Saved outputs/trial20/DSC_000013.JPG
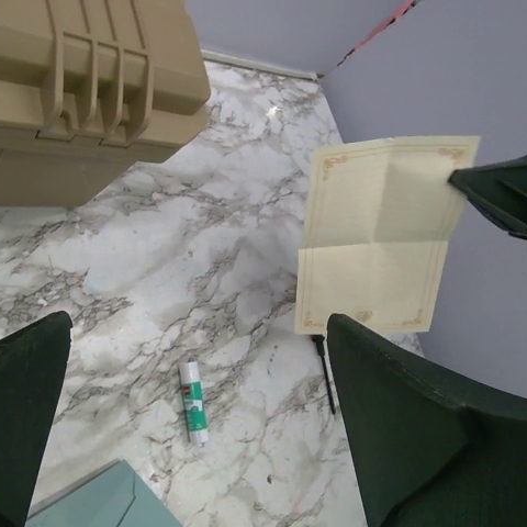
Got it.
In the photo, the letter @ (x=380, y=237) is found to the right of the gripper.
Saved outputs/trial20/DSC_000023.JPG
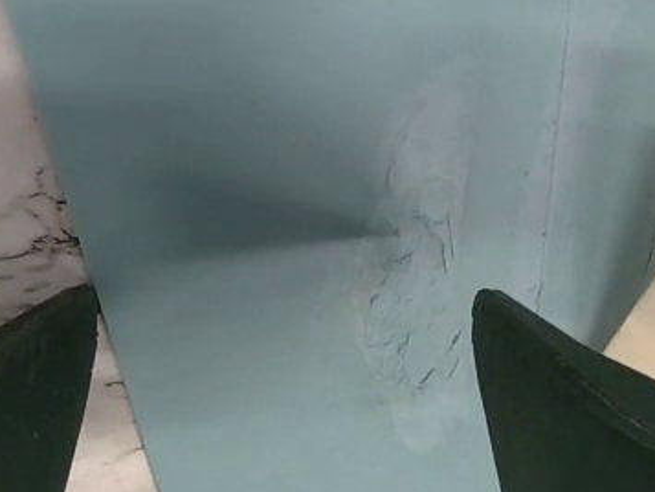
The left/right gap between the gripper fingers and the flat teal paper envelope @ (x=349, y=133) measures 14 millimeters to the right.
